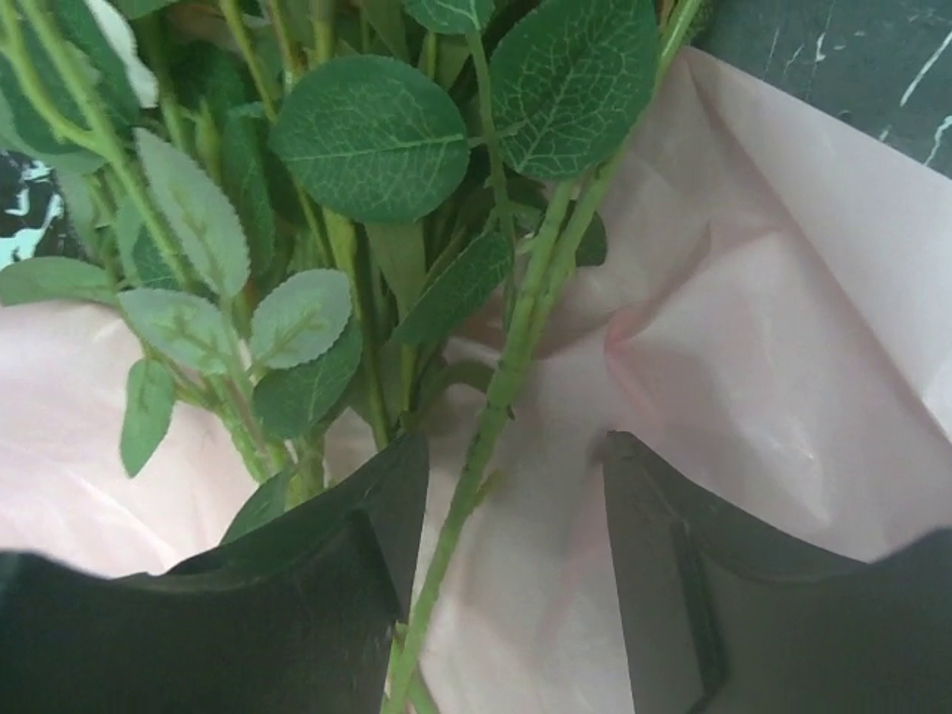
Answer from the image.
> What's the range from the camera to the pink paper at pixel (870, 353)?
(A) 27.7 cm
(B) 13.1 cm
B
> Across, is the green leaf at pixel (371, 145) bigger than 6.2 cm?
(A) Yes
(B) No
B
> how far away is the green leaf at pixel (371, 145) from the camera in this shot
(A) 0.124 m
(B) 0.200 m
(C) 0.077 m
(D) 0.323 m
A
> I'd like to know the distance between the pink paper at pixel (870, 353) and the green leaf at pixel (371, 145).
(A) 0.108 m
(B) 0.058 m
A
